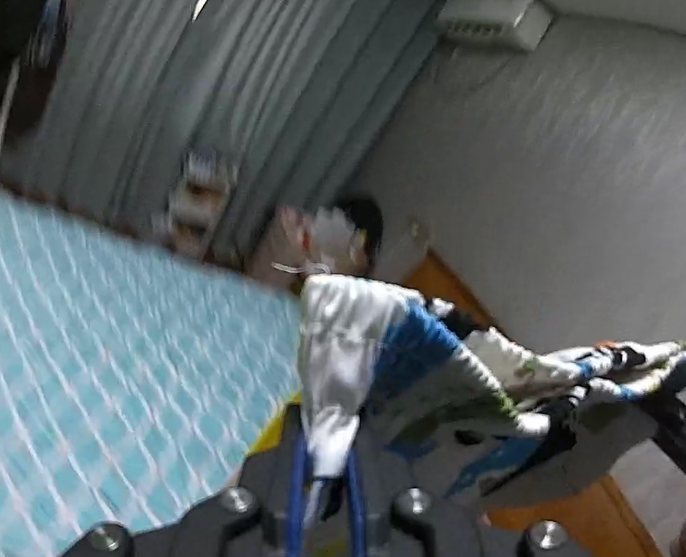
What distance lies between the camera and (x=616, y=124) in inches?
48.40

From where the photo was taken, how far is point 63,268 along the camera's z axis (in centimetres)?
109.6

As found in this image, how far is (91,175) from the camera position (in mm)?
2201

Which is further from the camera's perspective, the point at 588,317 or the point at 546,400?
the point at 588,317

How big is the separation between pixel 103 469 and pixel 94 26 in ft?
7.64

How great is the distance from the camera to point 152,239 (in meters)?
2.32

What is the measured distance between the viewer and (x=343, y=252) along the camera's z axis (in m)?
2.34

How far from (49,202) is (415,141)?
222.2 centimetres

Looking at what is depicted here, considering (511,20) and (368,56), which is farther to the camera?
(368,56)

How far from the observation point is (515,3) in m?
1.65

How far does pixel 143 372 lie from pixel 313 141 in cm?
190.0

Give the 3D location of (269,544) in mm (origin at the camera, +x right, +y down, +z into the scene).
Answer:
(-13, 49, 66)

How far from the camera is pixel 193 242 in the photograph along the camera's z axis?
8.265 ft

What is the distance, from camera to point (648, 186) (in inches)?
42.22

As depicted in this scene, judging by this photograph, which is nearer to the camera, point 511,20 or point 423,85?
point 511,20

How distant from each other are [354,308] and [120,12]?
2.60 meters

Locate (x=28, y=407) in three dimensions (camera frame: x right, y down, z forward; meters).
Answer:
(-0.650, 0.253, 0.675)
